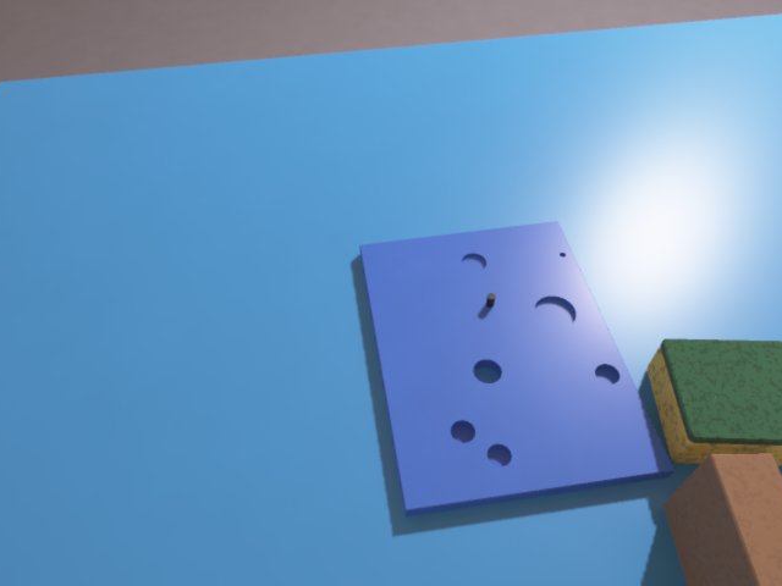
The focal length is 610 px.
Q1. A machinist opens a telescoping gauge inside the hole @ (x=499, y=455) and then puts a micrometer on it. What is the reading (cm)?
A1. 1.4

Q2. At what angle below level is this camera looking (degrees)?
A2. 51

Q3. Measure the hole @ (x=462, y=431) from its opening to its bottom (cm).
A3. 0.8

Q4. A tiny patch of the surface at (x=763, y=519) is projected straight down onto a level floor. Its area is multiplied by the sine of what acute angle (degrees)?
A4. 90

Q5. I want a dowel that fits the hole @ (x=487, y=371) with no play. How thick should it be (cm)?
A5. 1.8

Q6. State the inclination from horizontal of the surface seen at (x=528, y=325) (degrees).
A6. 0

